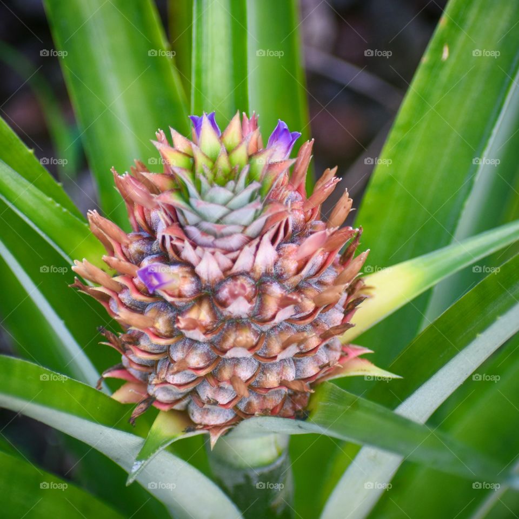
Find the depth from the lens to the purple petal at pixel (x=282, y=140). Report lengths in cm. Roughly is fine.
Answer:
About 28 centimeters
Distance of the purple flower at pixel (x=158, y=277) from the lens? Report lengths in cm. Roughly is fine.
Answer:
About 26 centimeters
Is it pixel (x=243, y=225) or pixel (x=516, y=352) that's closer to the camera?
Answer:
Pixel (x=243, y=225)
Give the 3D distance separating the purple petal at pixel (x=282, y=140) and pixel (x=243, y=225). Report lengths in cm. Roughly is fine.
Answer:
About 3 centimeters
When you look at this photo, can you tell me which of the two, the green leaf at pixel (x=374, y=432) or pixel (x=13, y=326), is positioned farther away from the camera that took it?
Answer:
Pixel (x=13, y=326)
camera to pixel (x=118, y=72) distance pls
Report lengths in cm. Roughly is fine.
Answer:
About 36 centimeters
